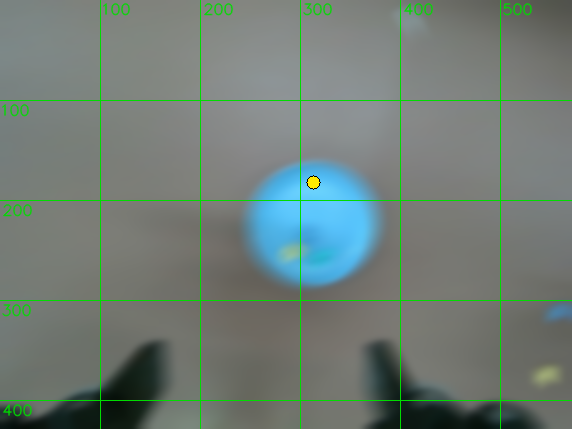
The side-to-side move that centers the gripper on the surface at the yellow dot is 48 millimetres right.
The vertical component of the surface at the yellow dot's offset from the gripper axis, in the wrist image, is 84 millimetres up.
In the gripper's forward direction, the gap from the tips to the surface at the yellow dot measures 392 millimetres.
